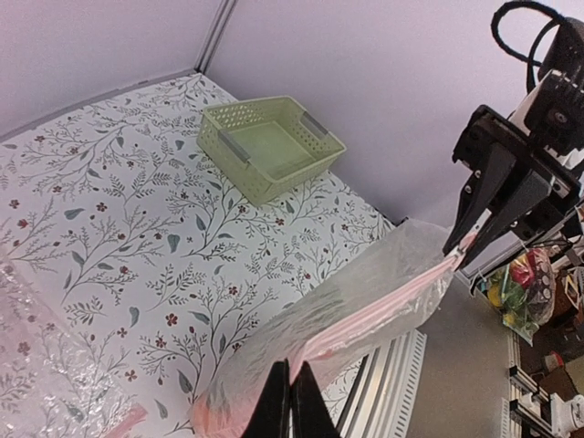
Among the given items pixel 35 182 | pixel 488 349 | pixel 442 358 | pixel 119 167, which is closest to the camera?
pixel 35 182

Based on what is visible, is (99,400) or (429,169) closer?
(99,400)

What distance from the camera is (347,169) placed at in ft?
2.69

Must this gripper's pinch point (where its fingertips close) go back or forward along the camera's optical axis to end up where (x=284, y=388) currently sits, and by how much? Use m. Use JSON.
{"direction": "back", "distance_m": 0.019}

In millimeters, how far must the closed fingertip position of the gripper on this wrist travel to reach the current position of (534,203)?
176

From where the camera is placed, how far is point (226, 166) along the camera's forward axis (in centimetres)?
56.8

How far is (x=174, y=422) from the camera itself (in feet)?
0.95

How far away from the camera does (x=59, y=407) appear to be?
23.1 cm

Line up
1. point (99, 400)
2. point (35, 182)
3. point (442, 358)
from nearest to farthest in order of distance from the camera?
point (99, 400) < point (35, 182) < point (442, 358)

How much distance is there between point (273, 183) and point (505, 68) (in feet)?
1.86

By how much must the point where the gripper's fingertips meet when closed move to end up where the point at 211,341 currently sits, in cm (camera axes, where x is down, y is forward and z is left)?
(11.5, 28.5, 10.3)

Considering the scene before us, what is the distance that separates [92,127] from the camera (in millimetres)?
489

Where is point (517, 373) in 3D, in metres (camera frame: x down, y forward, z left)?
(0.440, 0.623, -0.634)

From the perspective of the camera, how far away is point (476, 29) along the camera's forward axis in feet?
1.65

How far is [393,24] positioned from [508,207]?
0.60 m

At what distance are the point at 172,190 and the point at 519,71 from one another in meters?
0.76

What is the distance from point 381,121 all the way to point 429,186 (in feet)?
0.67

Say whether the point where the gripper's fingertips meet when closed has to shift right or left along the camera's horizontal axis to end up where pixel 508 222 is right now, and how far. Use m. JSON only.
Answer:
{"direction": "right", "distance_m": 0.136}

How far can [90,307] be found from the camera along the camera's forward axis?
32.2 cm

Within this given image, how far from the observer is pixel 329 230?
24.98 inches

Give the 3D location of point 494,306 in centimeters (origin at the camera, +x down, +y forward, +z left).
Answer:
(28.0, 78.4, -62.8)

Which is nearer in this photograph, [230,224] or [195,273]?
[195,273]

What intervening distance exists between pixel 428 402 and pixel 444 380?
0.08m

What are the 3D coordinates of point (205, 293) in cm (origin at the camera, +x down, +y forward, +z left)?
(11.1, 41.8, 11.7)

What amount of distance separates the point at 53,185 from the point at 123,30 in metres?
0.35

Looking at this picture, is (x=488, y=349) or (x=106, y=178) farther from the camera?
(x=488, y=349)

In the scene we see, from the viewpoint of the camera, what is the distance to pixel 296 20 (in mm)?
667
